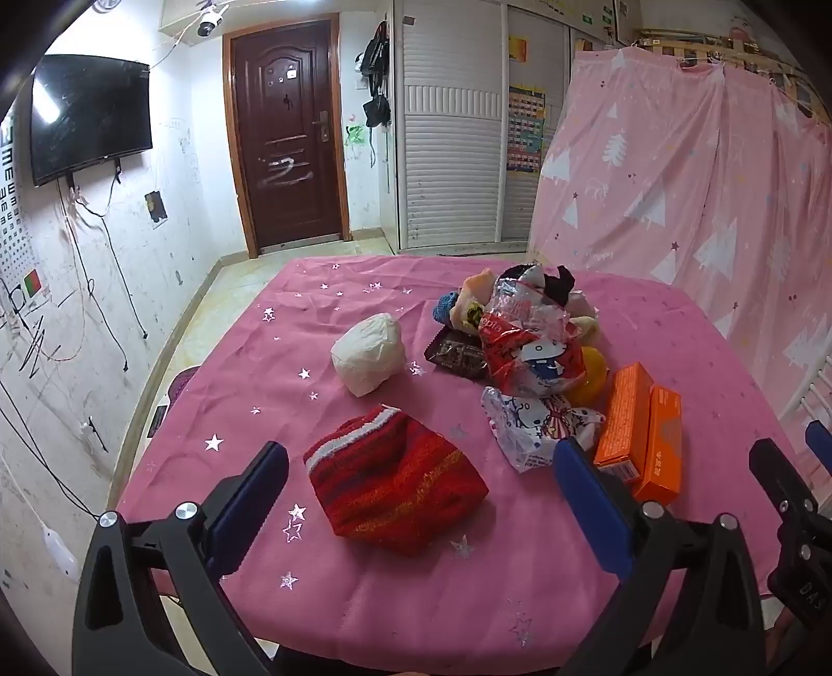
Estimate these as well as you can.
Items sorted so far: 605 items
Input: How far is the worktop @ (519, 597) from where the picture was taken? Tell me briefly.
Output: 4.3 inches or so.
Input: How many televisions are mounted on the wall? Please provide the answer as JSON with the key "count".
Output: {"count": 1}
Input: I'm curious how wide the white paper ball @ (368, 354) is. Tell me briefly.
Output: Somewhere near 2.0 inches.
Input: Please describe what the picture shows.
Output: The picture shows a room in which a table with a star-patterned cover holds a striped knitted item, a crumpled white ball, a pile of assorted wrappers and soft items, and some boxes, with gripper jaws visible in the foreground.
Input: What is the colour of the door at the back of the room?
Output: Dark reddish brown
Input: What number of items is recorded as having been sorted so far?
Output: 605 items
